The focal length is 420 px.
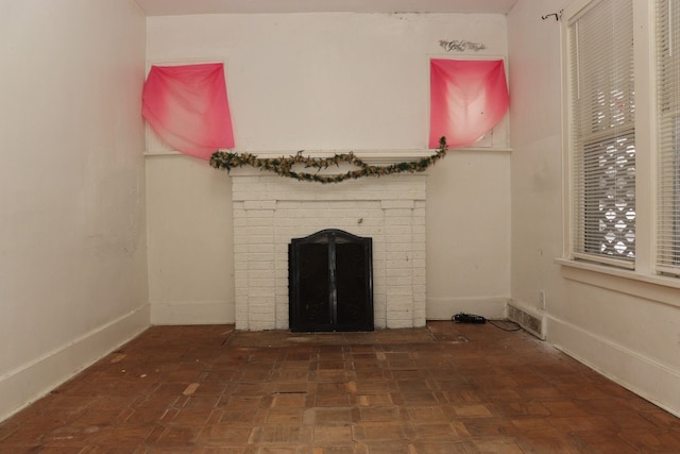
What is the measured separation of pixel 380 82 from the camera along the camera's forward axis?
4754 millimetres

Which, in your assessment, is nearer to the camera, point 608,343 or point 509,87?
point 608,343

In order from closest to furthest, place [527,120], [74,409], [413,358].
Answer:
[74,409], [413,358], [527,120]

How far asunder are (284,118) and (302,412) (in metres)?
3.20

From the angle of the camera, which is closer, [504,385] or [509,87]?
[504,385]

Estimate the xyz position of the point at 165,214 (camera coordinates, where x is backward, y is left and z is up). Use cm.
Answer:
(-475, 198, 14)

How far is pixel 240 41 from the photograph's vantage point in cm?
473

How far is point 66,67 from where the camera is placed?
3.22 metres

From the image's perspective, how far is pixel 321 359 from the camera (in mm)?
3566

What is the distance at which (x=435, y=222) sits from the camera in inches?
190

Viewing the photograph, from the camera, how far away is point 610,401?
271 centimetres

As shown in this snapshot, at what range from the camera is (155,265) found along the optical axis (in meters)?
4.76

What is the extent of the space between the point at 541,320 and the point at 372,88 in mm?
3010

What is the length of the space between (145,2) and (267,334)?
3.75m

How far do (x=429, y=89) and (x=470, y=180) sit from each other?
1.13 metres

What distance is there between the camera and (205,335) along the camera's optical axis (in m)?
4.34

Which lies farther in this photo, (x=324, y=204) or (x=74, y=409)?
(x=324, y=204)

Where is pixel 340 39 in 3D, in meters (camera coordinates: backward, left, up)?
(-4.74, -0.01, 2.11)

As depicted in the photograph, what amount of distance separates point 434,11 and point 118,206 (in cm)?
398

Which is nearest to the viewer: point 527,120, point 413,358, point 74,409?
point 74,409

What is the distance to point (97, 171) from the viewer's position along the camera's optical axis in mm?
3674

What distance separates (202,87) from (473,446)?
4.28m

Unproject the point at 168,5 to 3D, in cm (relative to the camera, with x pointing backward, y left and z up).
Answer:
(-454, 186, 239)
